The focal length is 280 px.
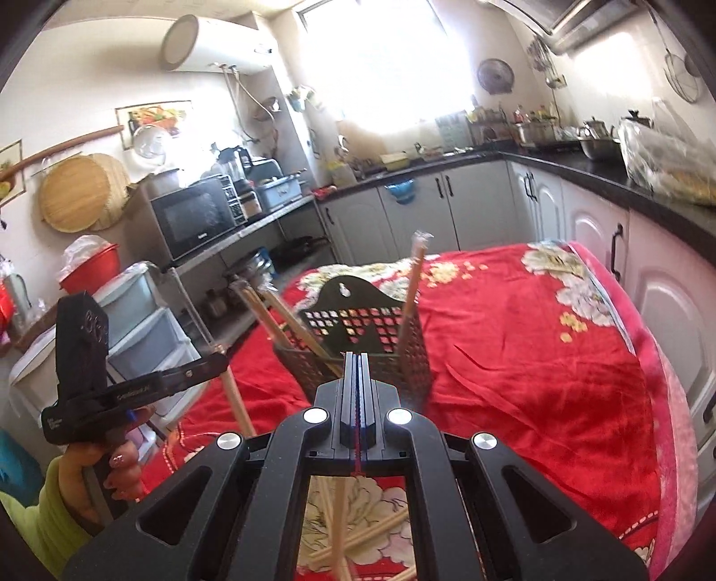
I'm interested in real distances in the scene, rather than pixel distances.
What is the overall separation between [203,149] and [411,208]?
54.14 inches

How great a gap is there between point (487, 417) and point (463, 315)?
0.203 m

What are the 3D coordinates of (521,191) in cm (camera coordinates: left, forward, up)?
(-85.9, 116.5, 53.2)

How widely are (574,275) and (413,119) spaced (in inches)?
76.94

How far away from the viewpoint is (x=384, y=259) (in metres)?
1.876

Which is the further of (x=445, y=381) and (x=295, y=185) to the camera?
(x=295, y=185)

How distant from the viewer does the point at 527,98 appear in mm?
1323

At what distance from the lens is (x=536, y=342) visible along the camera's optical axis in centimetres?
30.7

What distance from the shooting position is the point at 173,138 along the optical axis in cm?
114.2

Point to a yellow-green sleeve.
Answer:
(46, 515)

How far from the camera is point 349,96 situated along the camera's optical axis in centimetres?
187.7

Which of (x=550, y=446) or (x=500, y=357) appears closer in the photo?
(x=550, y=446)

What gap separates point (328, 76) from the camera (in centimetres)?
182.2

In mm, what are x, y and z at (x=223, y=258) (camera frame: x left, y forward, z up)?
(776, 1475, 209)

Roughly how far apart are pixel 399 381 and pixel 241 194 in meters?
1.288

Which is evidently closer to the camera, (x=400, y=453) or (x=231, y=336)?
(x=400, y=453)

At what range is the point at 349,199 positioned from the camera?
1.722 meters

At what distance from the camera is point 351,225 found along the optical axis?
1810 millimetres
